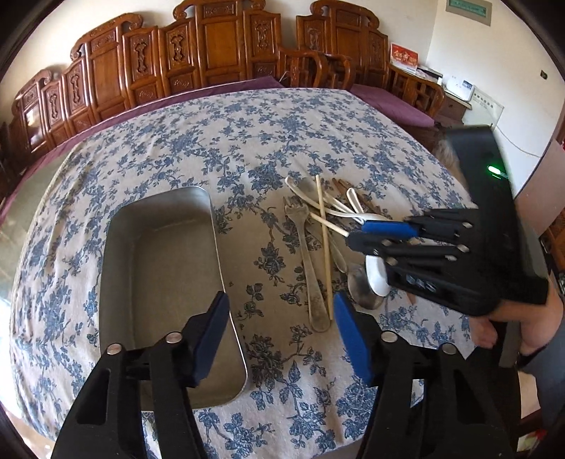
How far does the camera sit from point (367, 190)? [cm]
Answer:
About 30.5 cm.
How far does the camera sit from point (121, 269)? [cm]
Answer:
About 18.4 cm.
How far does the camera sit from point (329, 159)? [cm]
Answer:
About 34.5 cm.
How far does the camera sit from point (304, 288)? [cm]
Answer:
About 21.4 cm.
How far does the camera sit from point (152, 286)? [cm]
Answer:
About 20.2 cm.
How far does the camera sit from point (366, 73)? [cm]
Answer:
About 108.8 cm.
